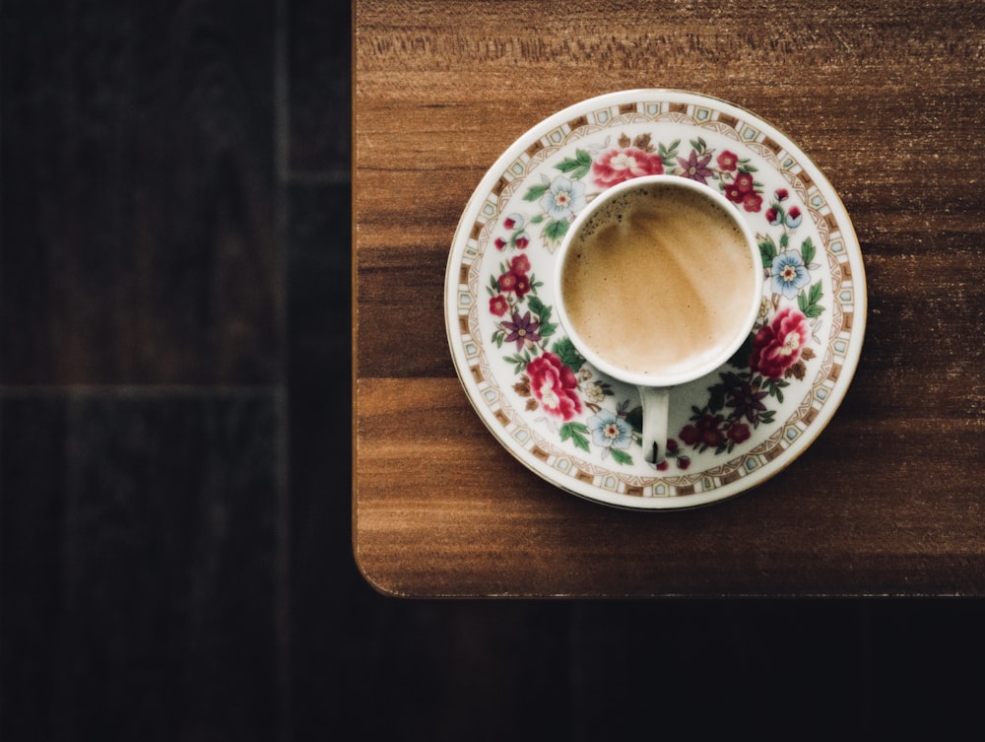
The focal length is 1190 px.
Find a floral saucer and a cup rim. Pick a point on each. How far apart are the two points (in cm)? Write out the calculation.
Floral saucer: pixel (605, 409), depth ≈ 34.3 cm
Cup rim: pixel (695, 369), depth ≈ 32.8 cm
Gap in the image plane ≈ 2.6 cm
Depth gap = 34.3 - 32.8 = 1.5 cm
Straight-line distance = √(gap in the image plane² + depth gap²) = √(2.6² + 1.5²) = 3.0 cm
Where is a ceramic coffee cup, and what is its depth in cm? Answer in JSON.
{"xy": [658, 288], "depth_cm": 33.7}
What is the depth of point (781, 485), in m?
0.352
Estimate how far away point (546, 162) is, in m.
0.340
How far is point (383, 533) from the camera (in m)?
0.354
